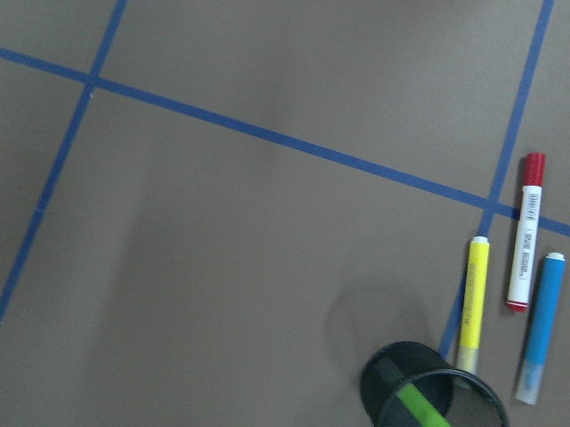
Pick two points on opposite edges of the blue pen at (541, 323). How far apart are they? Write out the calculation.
Actual size ~ 13.4 cm
Edges: (525, 402), (556, 253)
Size in pixels = sqrt((556 - 525)**2 + (402 - 253)**2) = 152 px
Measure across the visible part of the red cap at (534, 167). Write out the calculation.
Actual size ~ 3.0 cm
Edges: (532, 185), (536, 152)
Size in pixels = sqrt((536 - 532)**2 + (185 - 152)**2) = 33 px
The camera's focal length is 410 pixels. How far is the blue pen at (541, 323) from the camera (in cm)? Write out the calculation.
Distance from the camera = focal length * actual size / size in pixels = 410 * 13.4 / 152 = 36.1 cm
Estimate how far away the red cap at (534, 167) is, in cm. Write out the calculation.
Distance from the camera = focal length * actual size / size in pixels = 410 * 3.0 / 33 = 37.3 cm
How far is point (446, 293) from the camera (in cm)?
37.8
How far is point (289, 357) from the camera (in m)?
0.38
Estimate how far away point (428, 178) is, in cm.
38.5
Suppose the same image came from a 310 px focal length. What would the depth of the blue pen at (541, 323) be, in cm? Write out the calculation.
Distance from the camera = focal length * actual size / size in pixels = 310 * 13.4 / 152 = 27.3 cm
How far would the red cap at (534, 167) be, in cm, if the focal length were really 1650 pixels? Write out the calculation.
Distance from the camera = focal length * actual size / size in pixels = 1650 * 3.0 / 33 = 150.0 cm
